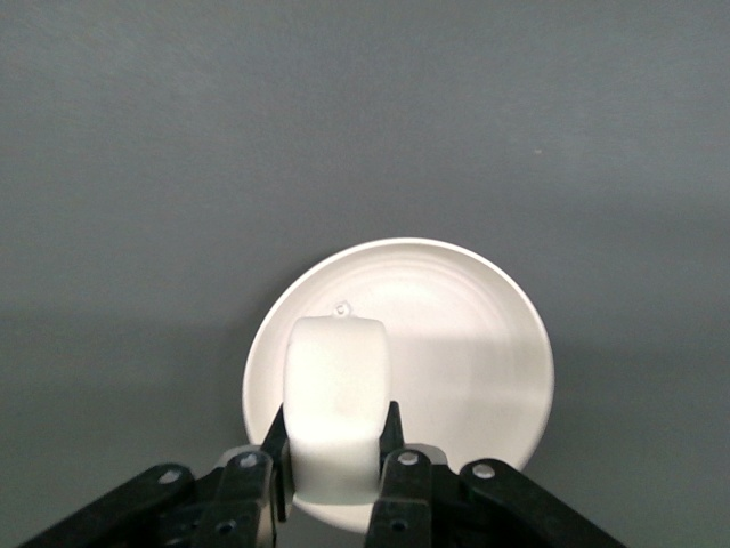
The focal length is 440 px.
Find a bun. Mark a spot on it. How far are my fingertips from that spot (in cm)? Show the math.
Where the fingertips would meet: at (340, 446), depth ≈ 16.4 cm
Bun: at (337, 394), depth ≈ 13.4 cm
Ahead = object depth - fingertip depth = 13.4 - 16.4 = -3.0 cm
Right of the fingertips ≈ 0.1 cm
Down from the fingertips ≈ -2.7 cm
Straight-line distance = √(ahead² + right² + down²) = √((-3.0)² + 0.1² + (-2.7)²) = 4.0 cm
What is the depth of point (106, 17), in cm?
24.9
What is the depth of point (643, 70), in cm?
28.9
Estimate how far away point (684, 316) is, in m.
0.329
